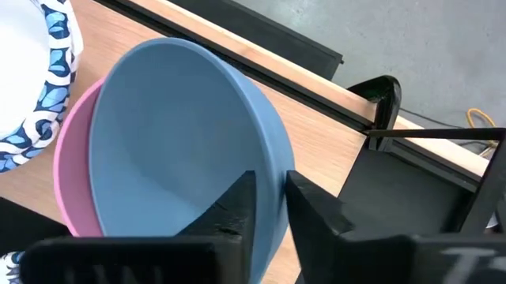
**move needed by the fingertips to reach the blue bowl at (186, 130), gripper frame
(in mm) Reply in plain English.**
I'd say 52 mm left, 4 mm up and 61 mm forward.

**Which way must you shift to be aligned with the blue-patterned white bowl at (24, 143): left or right? Reply in plain English.**
My answer: left.

